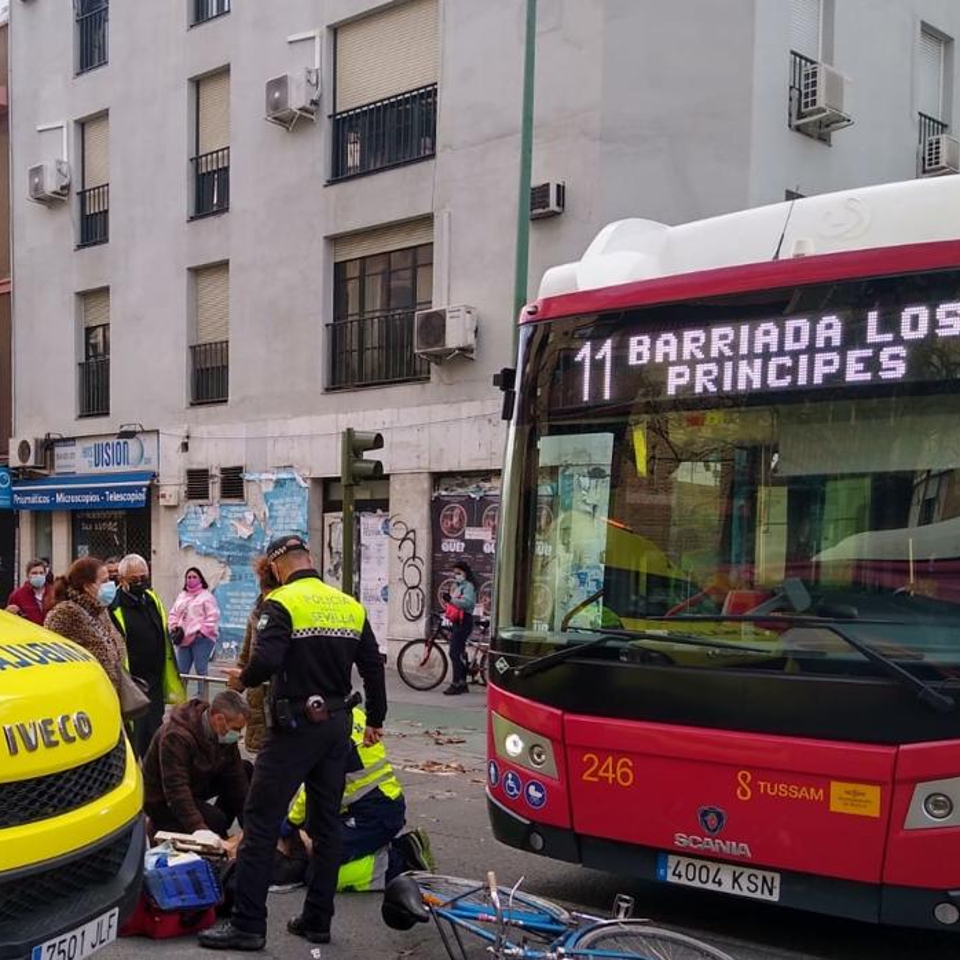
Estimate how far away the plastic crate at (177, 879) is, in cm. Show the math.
Edges: (143, 880), (217, 880)
Real span ~ 33.2 cm
Apparent span = 217 - 143 = 74 px
Focal length ~ 1270 px
Depth = focal length * real span / apparent span = 1270 * 33.2 / 74 = 569.8 cm
